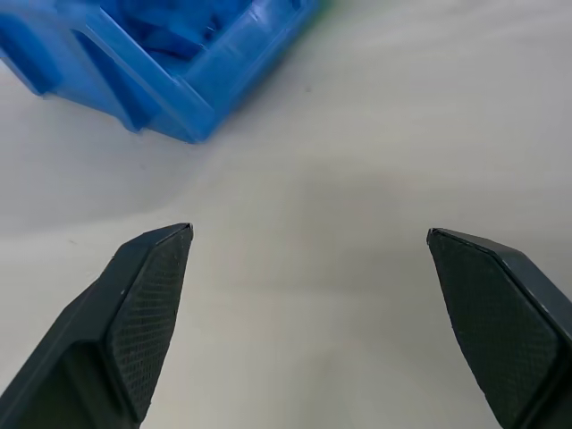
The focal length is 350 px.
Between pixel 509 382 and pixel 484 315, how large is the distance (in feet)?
0.043

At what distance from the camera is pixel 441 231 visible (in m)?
0.095

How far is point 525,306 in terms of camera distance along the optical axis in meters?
0.063

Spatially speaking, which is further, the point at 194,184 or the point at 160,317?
the point at 194,184

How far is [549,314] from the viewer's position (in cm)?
5.9

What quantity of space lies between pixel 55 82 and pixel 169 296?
228 mm

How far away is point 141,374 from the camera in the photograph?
67mm

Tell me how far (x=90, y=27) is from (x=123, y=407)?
0.515 feet

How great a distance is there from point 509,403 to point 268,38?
0.623ft

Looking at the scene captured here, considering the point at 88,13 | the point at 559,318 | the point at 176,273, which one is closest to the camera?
the point at 559,318

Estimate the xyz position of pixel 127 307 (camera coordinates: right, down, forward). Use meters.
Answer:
(-0.028, 0.016, 0.062)

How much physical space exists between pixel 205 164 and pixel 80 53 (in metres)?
0.082

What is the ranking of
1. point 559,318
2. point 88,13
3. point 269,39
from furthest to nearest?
point 269,39 > point 88,13 > point 559,318

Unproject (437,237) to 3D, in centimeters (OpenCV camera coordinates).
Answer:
(4.2, 0.6, 9.7)

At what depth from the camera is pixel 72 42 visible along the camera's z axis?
6.69 inches

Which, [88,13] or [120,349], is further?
[88,13]

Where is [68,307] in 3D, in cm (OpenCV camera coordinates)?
(-3.8, 1.6, 6.2)

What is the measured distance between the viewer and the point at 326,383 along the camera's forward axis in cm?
10.0

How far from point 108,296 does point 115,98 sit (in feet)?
0.493

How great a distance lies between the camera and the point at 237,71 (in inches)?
7.09

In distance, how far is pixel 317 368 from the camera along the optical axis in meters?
0.102

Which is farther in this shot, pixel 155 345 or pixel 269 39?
pixel 269 39

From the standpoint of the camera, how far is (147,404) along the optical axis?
0.070 m
